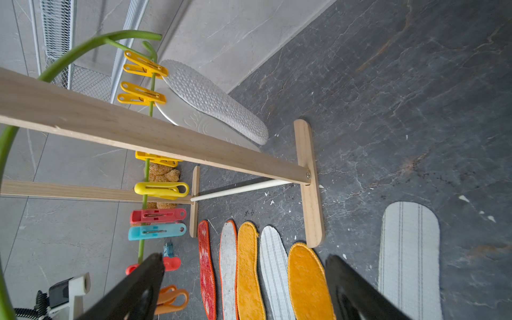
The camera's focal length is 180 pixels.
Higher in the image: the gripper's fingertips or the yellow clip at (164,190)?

The yellow clip at (164,190)

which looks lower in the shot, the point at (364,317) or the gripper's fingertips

The point at (364,317)

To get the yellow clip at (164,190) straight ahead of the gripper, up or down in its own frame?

Down

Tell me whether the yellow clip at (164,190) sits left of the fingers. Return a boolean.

True

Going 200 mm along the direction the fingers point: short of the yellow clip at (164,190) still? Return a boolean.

False

